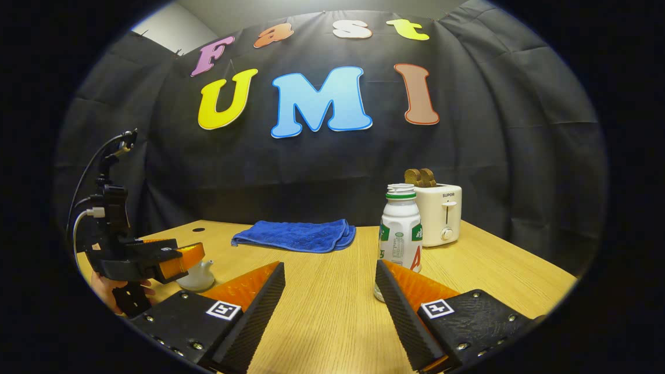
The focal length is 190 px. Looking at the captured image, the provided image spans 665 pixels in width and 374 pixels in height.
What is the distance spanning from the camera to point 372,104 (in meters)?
0.58

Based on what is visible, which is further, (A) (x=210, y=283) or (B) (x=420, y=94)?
(B) (x=420, y=94)

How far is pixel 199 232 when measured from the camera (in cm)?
54.2

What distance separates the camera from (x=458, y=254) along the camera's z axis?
0.33 m

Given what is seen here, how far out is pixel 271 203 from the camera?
0.64 m

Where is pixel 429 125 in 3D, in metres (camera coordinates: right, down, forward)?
(0.360, -0.257, 0.585)

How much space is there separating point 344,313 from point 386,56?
0.91 meters

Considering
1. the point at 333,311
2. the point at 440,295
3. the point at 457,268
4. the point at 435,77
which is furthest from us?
the point at 435,77

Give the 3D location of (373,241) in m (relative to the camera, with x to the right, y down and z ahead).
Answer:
(0.115, 0.174, 0.491)

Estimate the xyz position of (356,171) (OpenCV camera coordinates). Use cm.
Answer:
(8.0, -5.9, 60.6)

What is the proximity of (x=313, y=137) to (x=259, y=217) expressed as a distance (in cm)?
38.5

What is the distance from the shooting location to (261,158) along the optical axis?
2.027ft

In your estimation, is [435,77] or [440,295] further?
[435,77]

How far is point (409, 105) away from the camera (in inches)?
22.81

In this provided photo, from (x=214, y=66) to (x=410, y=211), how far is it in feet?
3.69

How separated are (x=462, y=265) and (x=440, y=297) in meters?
0.31

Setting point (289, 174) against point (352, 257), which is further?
point (289, 174)

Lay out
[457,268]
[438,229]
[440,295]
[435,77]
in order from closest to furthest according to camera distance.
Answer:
[440,295]
[457,268]
[438,229]
[435,77]

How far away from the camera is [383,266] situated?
133 millimetres

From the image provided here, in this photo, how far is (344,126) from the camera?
1.935 feet

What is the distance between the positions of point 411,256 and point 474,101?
2.534 feet

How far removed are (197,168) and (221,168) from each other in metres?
0.15

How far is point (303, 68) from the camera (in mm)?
585
